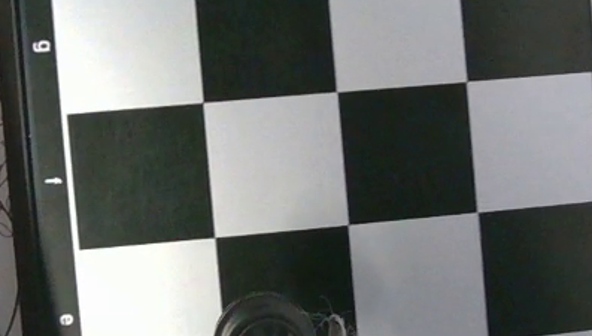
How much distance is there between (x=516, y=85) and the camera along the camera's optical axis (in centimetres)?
15.5

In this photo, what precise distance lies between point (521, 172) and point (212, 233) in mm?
76

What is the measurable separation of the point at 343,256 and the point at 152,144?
52mm

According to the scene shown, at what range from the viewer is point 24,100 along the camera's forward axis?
0.481 feet

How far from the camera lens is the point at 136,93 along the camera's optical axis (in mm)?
149

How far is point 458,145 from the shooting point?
0.155m

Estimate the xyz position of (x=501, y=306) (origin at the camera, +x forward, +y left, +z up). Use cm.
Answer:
(15.7, -5.0, -3.4)

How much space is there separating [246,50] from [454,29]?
0.050 m

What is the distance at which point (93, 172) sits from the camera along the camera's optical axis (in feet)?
0.487

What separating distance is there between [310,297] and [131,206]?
47 mm

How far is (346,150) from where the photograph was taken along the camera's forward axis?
153mm

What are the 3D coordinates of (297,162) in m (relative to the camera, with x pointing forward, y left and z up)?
(0.152, 0.000, 0.002)

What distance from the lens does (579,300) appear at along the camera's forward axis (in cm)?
15.8

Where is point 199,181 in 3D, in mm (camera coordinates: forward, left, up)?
(150, 23, -3)

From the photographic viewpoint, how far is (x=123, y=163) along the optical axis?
0.488ft

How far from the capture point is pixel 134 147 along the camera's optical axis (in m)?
0.149

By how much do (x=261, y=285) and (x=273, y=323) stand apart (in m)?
0.037

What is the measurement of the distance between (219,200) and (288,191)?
0.053 feet
